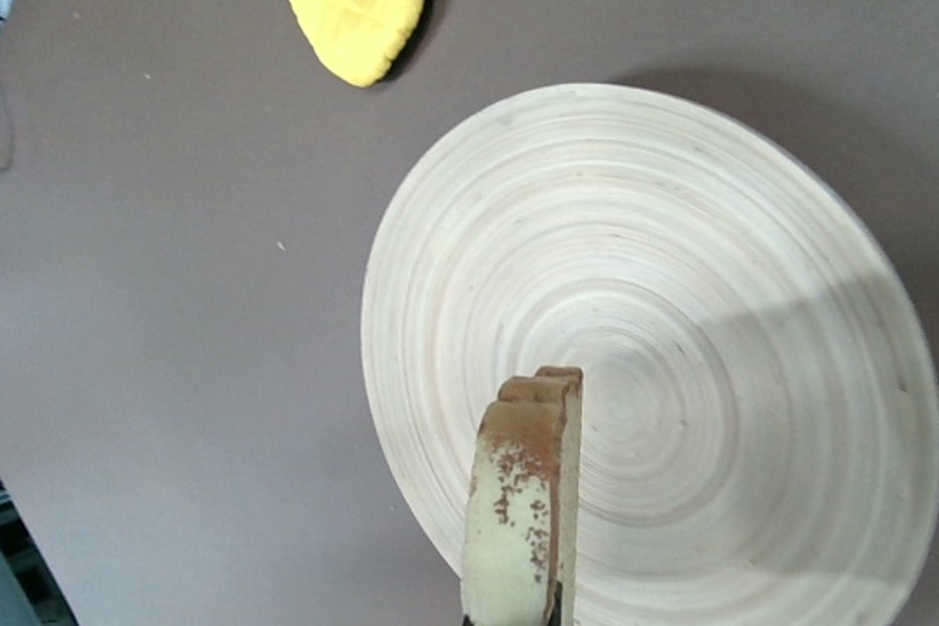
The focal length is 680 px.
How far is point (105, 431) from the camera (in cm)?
79.0
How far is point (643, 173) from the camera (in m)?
0.277
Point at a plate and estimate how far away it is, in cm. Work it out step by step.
Position in the image: (614, 231)
Edges: (386, 212), (925, 552)
Apparent span = √((925 − 386)² + (552 − 212)²) = 637 px
Actual span ≈ 28.5 cm
Distance from the camera = focal length × actual span / apparent span = 680 × 28.5 / 637 = 30.4 cm
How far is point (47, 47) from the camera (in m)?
0.585
